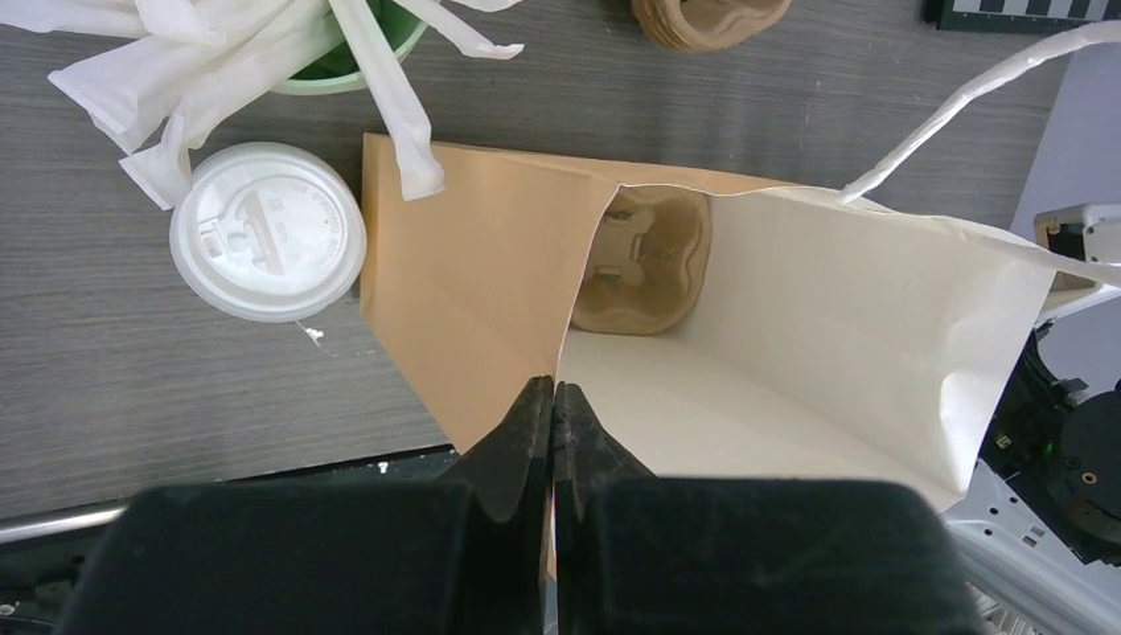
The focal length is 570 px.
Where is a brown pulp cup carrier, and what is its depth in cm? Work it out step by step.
Location: (690, 25)
Edges: (641, 25), (770, 25)
Size in pixels = 770 - 641 = 129 px
Actual size ~ 8.2 cm
Depth = focal length * actual size / size in pixels = 570 * 8.2 / 129 = 36.2 cm
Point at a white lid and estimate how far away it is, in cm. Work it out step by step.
Location: (266, 221)
Edges: (230, 314), (310, 155)
Size in pixels = sqrt((310 - 230)**2 + (314 - 155)**2) = 178 px
Actual size ~ 9.5 cm
Depth = focal length * actual size / size in pixels = 570 * 9.5 / 178 = 30.4 cm
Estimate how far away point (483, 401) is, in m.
0.187
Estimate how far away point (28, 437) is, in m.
0.323
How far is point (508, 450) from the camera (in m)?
0.093
